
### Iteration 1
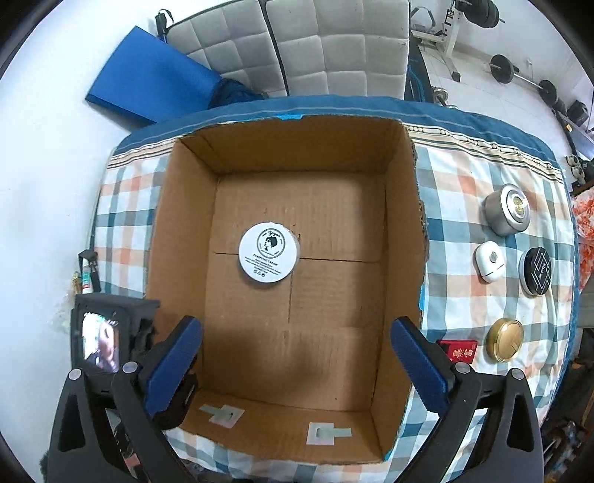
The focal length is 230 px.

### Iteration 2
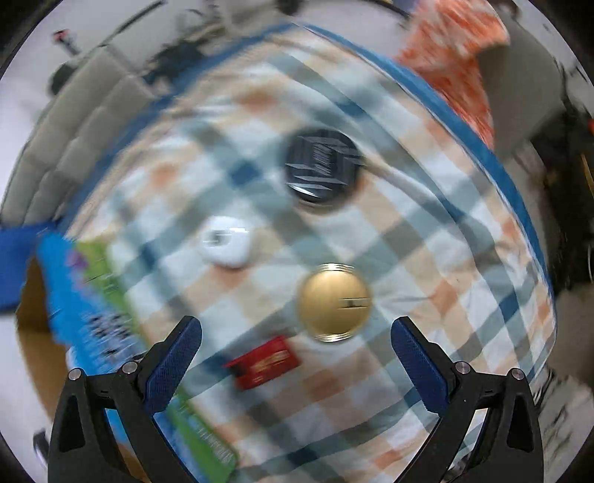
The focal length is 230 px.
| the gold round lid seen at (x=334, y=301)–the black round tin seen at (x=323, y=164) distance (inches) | 4.8 |

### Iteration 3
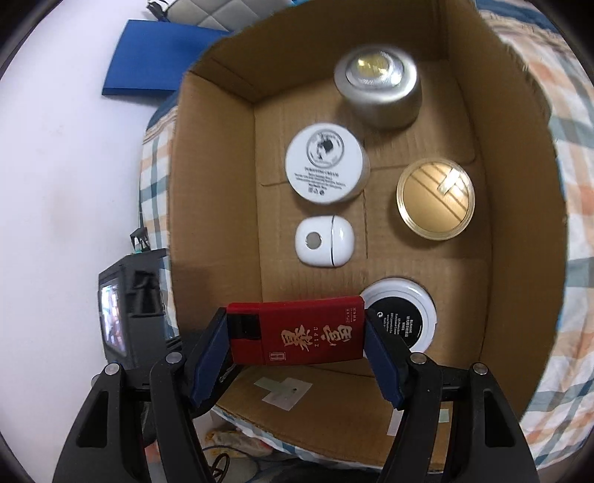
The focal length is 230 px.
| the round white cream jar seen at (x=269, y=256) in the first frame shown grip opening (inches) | 2.8 |
